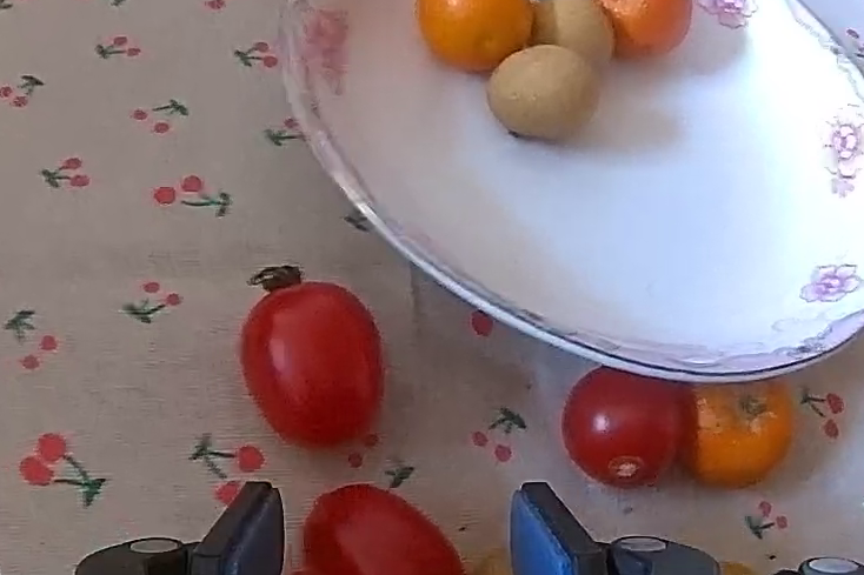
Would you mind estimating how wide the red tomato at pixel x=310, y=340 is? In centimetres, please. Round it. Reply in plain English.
Approximately 3 centimetres.
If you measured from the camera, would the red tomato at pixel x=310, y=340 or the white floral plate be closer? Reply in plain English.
The red tomato is closest.
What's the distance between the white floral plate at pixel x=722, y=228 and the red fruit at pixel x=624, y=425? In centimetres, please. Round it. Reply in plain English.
The distance is about 8 centimetres.
